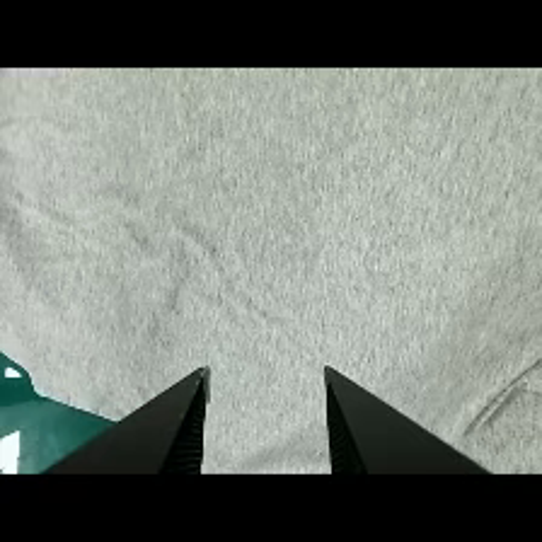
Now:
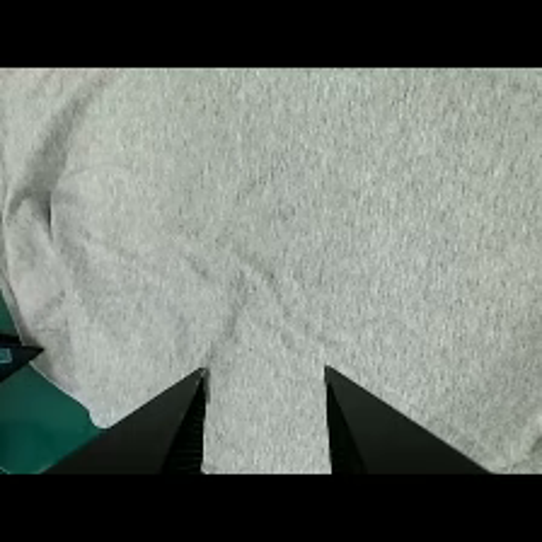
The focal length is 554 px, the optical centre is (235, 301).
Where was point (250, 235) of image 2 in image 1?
[191, 205]
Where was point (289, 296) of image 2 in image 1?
[231, 270]
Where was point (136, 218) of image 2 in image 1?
[70, 181]
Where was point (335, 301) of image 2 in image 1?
[278, 277]
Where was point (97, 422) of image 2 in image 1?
[42, 392]
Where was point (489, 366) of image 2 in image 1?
[429, 348]
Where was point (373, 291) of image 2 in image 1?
[317, 269]
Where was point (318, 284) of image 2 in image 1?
[260, 259]
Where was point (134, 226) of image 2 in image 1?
[68, 188]
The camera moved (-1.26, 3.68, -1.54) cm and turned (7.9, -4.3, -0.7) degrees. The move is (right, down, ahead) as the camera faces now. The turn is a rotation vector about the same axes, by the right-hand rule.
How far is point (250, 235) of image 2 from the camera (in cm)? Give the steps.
Match in image 1: (191, 205)
Lens distortion: small
Without the rotation = (191, 205) rotated by (-7.9, 4.3, 0.7) degrees = (234, 282)
Shift in y = 282 - 235 = 47 px
Pixels from centre = 282 - 301 = -19 px
Depth = (focal length * move down - pixels from centre * move ahead) / shift = (554 * 3.68 - (-19) * (-1.54)) / 47 = (2038.72 - 29.26) / 47 = 2009.46 / 47 = 42.8 cm
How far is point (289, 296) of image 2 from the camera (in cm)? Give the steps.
Match in image 1: (231, 270)
Lens distortion: small
Without the rotation = (231, 270) rotated by (-7.9, 4.3, 0.7) degrees = (273, 347)
Shift in y = 347 - 296 = 51 px
Pixels from centre = 347 - 301 = 46 px
Depth = (focal length * move down - pixels from centre * move ahead) / shift = (554 * 3.68 - 46 * (-1.54)) / 51 = (2038.72 - (-70.84)) / 51 = 2109.56 / 51 = 41.4 cm
